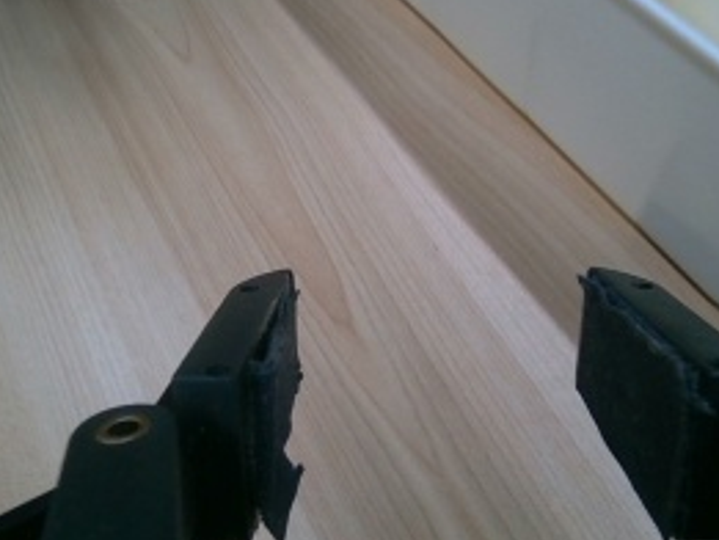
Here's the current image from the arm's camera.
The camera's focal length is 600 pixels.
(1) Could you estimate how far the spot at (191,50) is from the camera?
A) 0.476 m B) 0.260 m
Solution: B
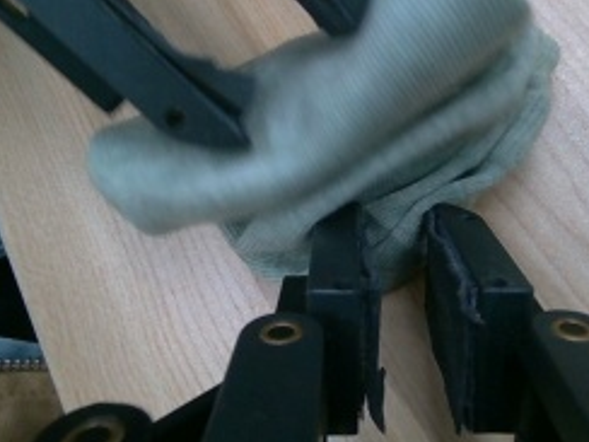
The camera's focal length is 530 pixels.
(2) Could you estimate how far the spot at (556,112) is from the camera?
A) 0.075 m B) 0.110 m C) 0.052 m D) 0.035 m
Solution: B
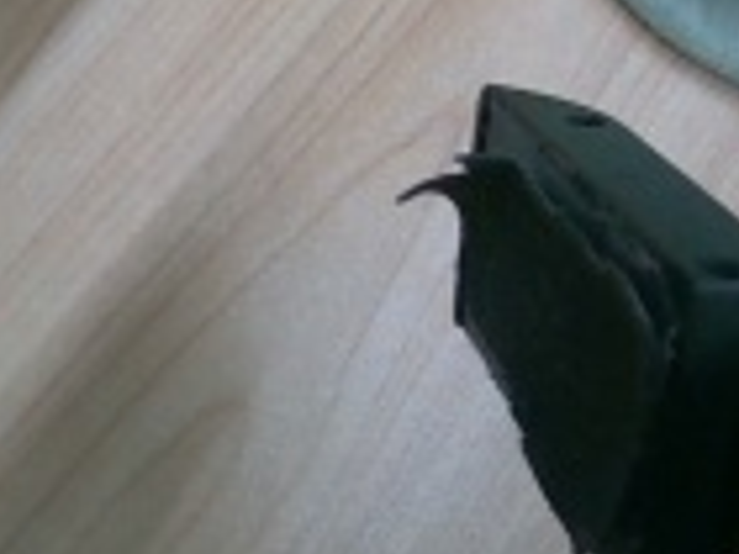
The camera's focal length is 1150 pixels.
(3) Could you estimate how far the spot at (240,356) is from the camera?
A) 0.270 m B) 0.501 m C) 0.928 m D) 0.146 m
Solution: D
